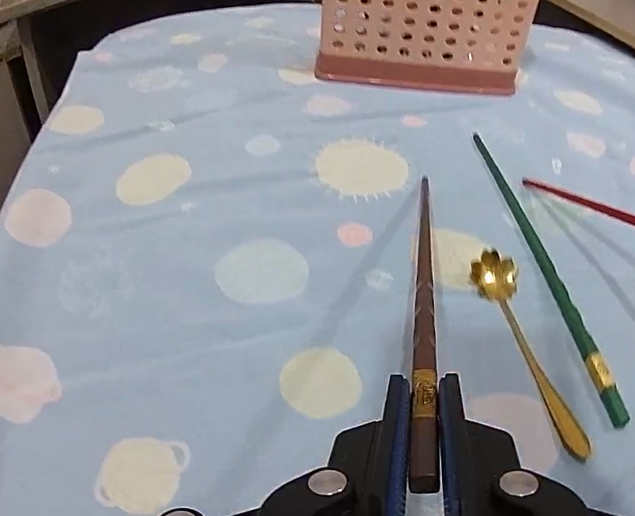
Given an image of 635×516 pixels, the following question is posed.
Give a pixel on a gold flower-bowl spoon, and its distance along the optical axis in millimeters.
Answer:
(520, 338), 222 millimeters

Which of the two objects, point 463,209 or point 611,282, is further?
point 463,209

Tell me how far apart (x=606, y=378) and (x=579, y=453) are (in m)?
0.044

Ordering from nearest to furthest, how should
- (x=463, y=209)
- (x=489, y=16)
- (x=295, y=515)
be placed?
(x=295, y=515) < (x=463, y=209) < (x=489, y=16)

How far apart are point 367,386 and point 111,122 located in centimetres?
29.2

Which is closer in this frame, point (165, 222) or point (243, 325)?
point (243, 325)

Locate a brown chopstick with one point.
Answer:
(424,293)

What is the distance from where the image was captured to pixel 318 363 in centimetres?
21.5

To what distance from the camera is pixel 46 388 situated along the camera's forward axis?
20.1cm

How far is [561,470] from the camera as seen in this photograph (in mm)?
172

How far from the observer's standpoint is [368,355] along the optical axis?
0.712ft

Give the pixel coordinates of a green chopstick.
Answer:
(558, 285)

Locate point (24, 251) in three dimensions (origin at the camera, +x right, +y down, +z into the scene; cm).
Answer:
(-17.7, -0.4, 25.3)

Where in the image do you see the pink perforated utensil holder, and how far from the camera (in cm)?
(422, 10), 35.5 cm

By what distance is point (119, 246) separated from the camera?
0.866 ft

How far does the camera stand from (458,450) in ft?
0.265

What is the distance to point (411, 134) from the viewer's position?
346 mm

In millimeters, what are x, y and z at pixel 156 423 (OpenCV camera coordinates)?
(-71, 69, 193)

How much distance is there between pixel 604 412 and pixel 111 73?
1.569ft

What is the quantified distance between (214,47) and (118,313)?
32.6cm

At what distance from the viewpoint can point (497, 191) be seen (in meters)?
0.302
